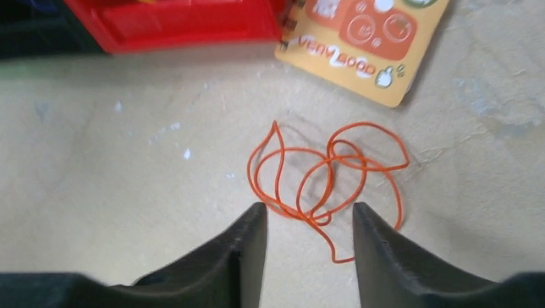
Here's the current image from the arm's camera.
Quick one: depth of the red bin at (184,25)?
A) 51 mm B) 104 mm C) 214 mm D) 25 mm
C) 214 mm

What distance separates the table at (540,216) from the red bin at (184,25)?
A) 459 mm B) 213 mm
B) 213 mm

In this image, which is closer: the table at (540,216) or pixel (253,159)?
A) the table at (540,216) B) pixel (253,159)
A) the table at (540,216)

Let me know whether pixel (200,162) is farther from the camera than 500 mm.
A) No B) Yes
A) No

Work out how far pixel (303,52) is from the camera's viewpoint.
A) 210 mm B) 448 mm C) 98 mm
A) 210 mm

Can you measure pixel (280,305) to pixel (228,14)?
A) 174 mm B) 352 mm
A) 174 mm

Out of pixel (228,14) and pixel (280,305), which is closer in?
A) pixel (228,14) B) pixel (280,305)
A) pixel (228,14)

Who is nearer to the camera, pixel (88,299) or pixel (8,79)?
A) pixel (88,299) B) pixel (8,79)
A) pixel (88,299)

